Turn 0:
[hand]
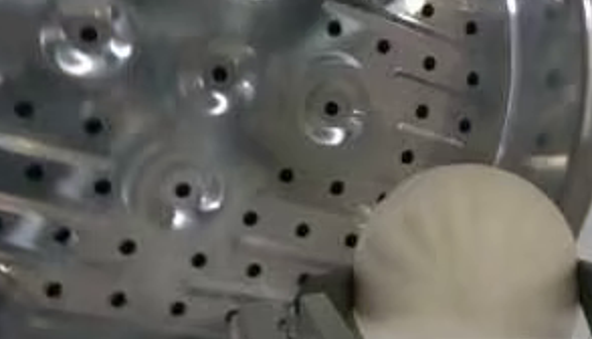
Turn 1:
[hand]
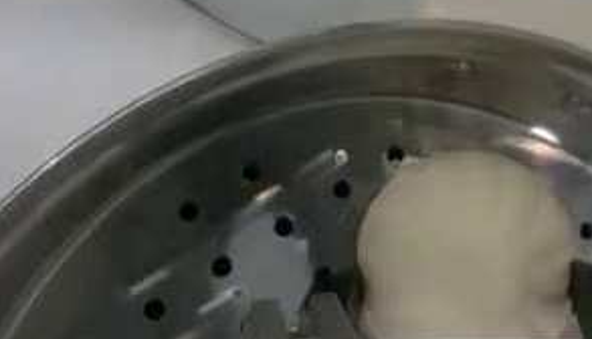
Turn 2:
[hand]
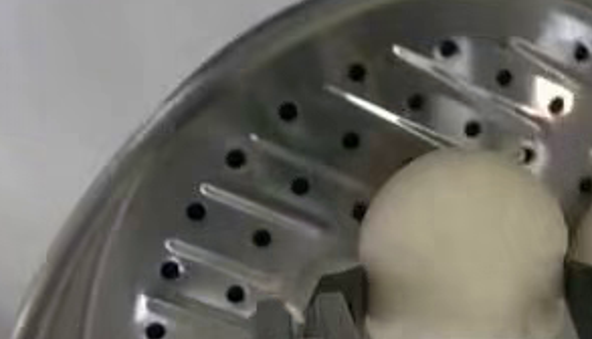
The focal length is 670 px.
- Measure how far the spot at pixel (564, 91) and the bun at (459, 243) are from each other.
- 78 mm
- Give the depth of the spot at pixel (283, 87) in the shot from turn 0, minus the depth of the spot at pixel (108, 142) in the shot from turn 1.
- 108 mm
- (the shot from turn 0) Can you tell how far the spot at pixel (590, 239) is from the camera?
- 500 mm
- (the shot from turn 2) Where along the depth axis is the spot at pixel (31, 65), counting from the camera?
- 382 mm
